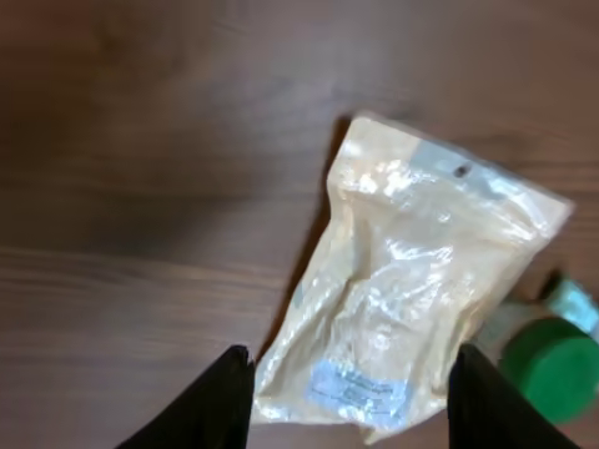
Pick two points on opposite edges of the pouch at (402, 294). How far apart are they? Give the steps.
Actual size: about 20.6 cm
Edges: (345, 422), (466, 155)
Apparent size = sqrt((466 - 345)^2 + (422 - 155)^2) = 293 px
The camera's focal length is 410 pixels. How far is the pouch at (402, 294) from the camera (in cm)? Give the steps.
Depth = focal length * actual size / apparent size = 410 * 20.6 / 293 = 28.8 cm
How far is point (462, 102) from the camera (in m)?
0.272
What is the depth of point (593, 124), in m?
0.304
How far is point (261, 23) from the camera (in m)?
0.227
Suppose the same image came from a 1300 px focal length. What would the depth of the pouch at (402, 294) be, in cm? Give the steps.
Depth = focal length * actual size / apparent size = 1300 * 20.6 / 293 = 91.4 cm
